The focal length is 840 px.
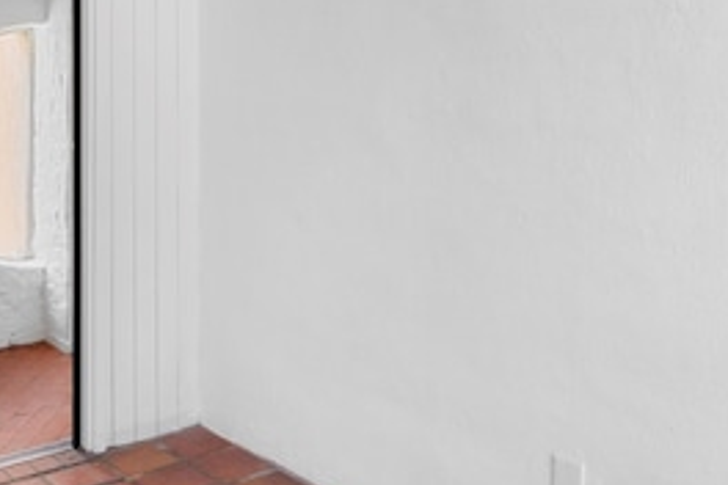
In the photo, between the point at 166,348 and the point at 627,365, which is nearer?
the point at 627,365

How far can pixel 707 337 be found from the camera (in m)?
2.13

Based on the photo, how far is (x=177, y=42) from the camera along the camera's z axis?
10.8 feet

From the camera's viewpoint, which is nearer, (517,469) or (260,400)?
(517,469)

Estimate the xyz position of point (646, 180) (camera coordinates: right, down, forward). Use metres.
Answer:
(0.64, -0.16, 2.17)

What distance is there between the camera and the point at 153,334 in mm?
3395

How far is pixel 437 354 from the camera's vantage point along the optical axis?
266 cm

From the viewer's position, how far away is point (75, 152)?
3109 mm

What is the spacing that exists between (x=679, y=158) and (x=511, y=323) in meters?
0.63

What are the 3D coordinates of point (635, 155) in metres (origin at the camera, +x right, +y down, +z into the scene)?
(0.62, -0.22, 2.18)

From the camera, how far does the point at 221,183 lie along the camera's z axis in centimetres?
334

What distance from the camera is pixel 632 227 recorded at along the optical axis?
221 centimetres

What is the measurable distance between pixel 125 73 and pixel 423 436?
1.69 meters

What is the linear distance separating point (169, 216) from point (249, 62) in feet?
2.37

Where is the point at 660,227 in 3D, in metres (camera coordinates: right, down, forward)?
(0.66, -0.05, 2.16)

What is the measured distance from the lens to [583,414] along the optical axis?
92.7 inches

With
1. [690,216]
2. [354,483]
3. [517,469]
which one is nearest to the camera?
[690,216]

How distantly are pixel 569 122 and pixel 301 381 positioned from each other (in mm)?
1377

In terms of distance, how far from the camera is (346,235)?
9.44ft

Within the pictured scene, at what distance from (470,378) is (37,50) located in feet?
11.0

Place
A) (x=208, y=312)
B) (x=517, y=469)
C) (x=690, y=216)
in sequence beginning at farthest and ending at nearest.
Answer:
1. (x=208, y=312)
2. (x=517, y=469)
3. (x=690, y=216)

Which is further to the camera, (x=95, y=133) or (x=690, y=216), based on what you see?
(x=95, y=133)

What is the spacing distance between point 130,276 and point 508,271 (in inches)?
61.0
